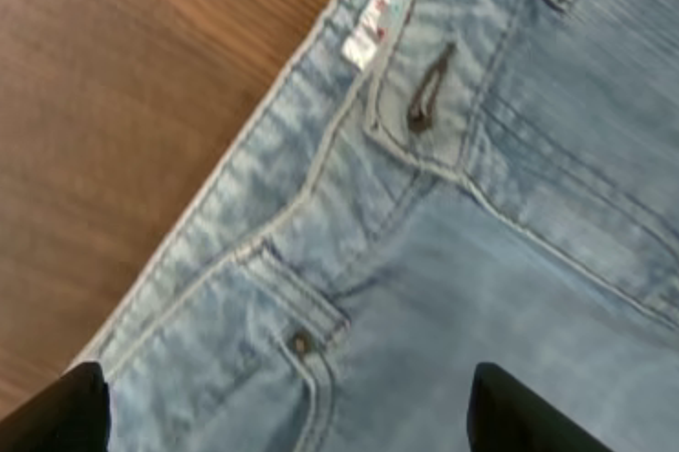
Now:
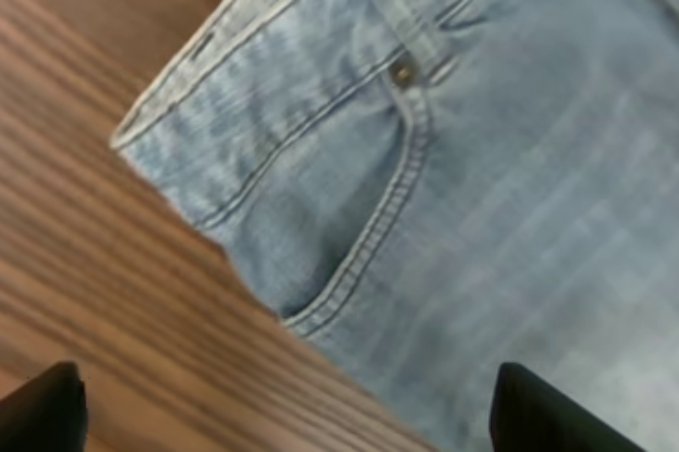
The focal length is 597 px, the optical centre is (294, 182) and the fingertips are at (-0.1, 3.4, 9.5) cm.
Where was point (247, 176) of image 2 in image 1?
out of view
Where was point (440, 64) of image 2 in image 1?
[334, 330]
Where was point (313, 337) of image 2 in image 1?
out of view
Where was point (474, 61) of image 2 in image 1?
[367, 322]
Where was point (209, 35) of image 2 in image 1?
[111, 334]
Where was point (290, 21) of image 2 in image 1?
[183, 321]
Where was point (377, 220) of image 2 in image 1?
out of view
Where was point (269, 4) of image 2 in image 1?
[164, 304]
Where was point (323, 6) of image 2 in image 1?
[214, 303]
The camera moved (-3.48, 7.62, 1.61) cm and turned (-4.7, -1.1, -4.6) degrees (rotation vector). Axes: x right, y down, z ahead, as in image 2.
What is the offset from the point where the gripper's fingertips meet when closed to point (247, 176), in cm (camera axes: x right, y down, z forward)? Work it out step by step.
In image 1: out of view, so can't triangulate
Depth by eye ≈ 20.1 cm
Right of the camera = (x - centre x) * depth / focal length = (247 - 294) * 20.1 / 597 = -1.6 cm
Down from the camera = (y - centre y) * depth / focal length = (176 - 182) * 20.1 / 597 = -0.2 cm
From the fingertips = (right, down, depth) - fingertips = (-1.6, -0.2, 20.1) - (-0.1, 3.4, 9.5) = (-1.5, -3.6, 10.6) cm
Would closing now pinch that exact spot? no
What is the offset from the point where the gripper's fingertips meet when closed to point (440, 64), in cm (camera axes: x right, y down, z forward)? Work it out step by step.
In image 1: (334, 330)
Lens distortion: small
With the camera's turn undone = (334, 330) rotated by (4.7, 1.1, 4.6) degrees = (335, 282)
Parallax in y = 282 - 64 = 218 px
Pixels from centre = 282 - 182 = 100 px
Depth = (focal length * move down - pixels from centre * move ahead) / parallax = (597 * 7.62 - 100 * 1.61) / 218 = (4549.14 - 161) / 218 = 4388.14 / 218 = 20.1 cm
Right of the camera = (x - centre x) * depth / focal length = (440 - 294) * 20.1 / 597 = 4.9 cm
Down from the camera = (y - centre y) * depth / focal length = (64 - 182) * 20.1 / 597 = -4.0 cm
From the fingertips = (right, down, depth) - fingertips = (4.9, -4.0, 20.1) - (-0.1, 3.4, 9.5) = (5.0, -7.4, 10.6) cm
Would closing now pinch that exact spot? no
